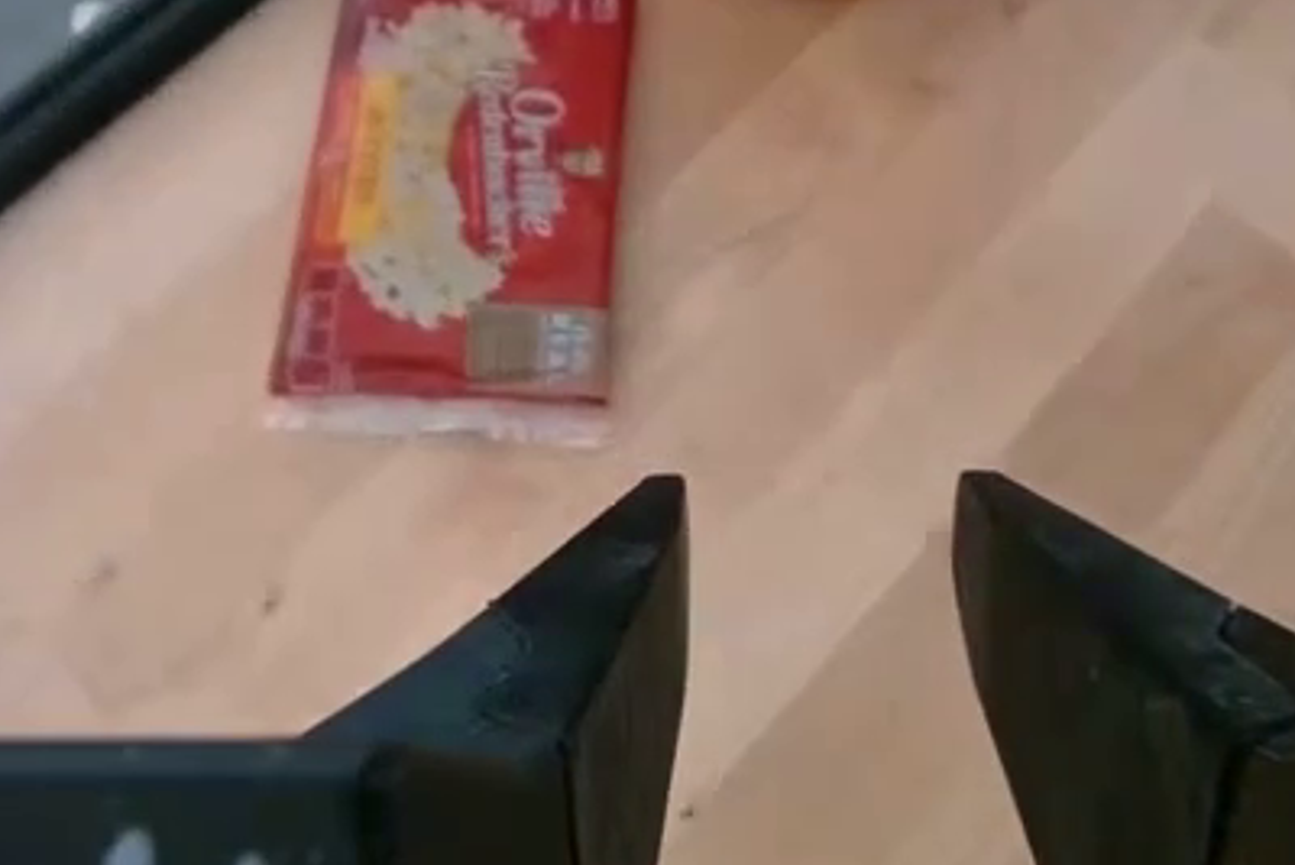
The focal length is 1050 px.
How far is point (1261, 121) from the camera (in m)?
0.356
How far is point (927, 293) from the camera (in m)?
0.338
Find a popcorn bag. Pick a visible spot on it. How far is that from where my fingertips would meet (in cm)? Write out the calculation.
Where the fingertips would meet: pixel (824, 531), depth ~ 11.0 cm
Popcorn bag: pixel (448, 283), depth ~ 32.7 cm
Forward = object depth - fingertip depth = 32.7 - 11.0 = 21.7 cm
Right of the fingertips ~ -9.7 cm
Down from the fingertips ~ -3.9 cm
Distance = sqrt(forward**2 + right**2 + down**2) = sqrt(21.7**2 + (-9.7)**2 + (-3.9)**2) = 24.1 cm
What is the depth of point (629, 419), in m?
0.326
